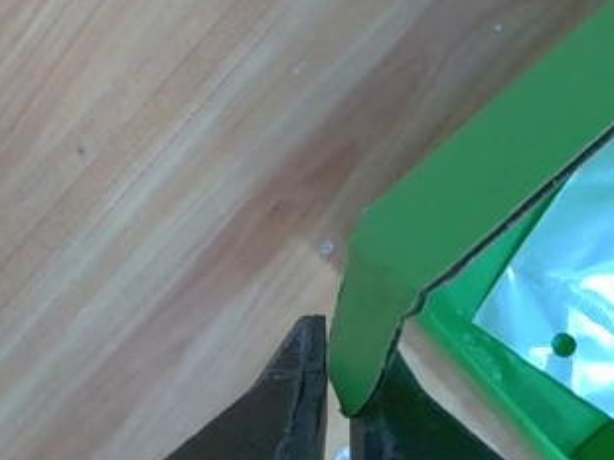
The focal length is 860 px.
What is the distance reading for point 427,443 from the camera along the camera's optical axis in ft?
0.297

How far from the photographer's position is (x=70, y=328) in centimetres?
21.4

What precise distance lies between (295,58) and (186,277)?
60 millimetres

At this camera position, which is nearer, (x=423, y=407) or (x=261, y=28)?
(x=423, y=407)

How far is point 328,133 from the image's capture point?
0.211m

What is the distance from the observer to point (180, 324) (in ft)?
0.702

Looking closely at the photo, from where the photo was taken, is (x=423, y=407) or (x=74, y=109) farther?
(x=74, y=109)

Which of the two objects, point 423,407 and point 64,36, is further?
point 64,36

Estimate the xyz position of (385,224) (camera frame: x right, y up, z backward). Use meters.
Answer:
(0.010, 0.001, -0.104)

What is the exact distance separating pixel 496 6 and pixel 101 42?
97mm

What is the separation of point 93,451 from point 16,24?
10.7cm

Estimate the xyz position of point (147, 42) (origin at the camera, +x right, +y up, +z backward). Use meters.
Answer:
(-0.039, 0.046, -0.211)

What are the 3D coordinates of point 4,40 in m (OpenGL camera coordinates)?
(-0.073, 0.046, -0.211)

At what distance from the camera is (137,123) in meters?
0.212

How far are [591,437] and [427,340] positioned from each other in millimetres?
48

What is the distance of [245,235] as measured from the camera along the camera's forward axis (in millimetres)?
213

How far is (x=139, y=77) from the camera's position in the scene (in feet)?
0.693

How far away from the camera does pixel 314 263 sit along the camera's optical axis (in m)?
0.213

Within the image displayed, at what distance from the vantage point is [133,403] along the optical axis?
21.5 cm

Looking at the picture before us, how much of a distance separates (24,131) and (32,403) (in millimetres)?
68
